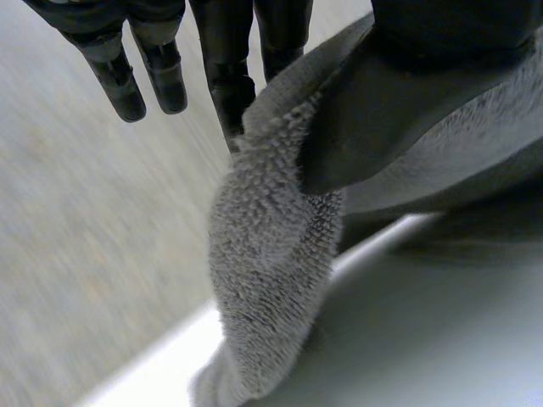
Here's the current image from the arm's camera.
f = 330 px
1. Find the depth of the point at [85, 147]. In mm, please.
About 580 mm
2. In this picture, how far from the camera is the point at [220, 145] (mm)?
About 675 mm
3. Range to the point at [30, 203] (mm)?
About 547 mm
4. Depth of the point at [59, 97] from the viewer (mm)?
About 569 mm
